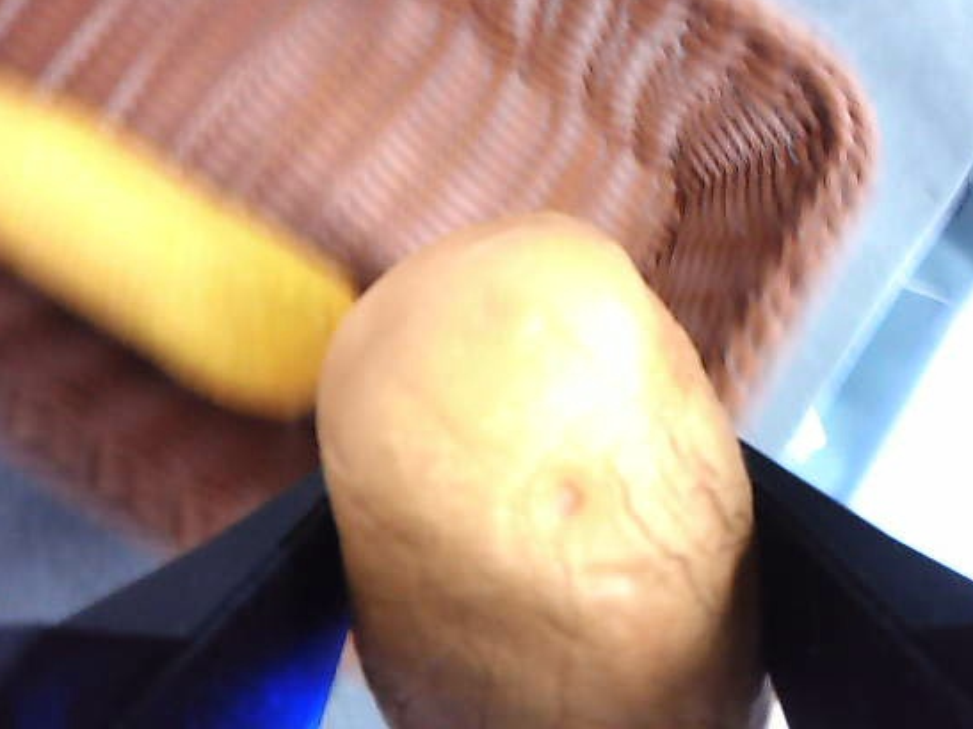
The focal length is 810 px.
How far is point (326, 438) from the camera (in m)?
0.098
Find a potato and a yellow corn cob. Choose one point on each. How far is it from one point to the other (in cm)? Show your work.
Potato: at (541, 496), depth: about 8.9 cm
Yellow corn cob: at (233, 306), depth: about 22.6 cm
Gap in the image plane: about 8.9 cm
Depth gap = 22.6 - 8.9 = 13.7 cm
Total distance = sqrt(gap in the image plane^2 + depth gap^2) = sqrt(8.9^2 + 13.7^2) = 16.3 cm
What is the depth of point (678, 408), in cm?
9.8
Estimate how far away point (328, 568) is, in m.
0.112
